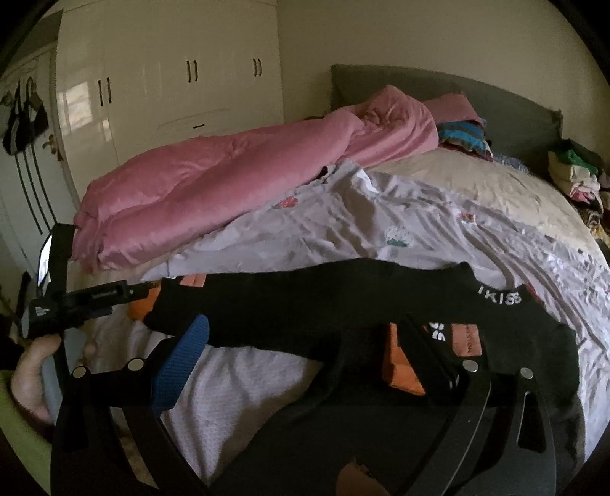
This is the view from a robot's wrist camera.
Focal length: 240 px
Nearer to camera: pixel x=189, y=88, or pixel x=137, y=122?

pixel x=137, y=122

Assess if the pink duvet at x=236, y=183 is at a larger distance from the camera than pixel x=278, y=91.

No

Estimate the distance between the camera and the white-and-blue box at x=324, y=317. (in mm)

No white-and-blue box in this image

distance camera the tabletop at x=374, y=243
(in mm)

Tabletop not found

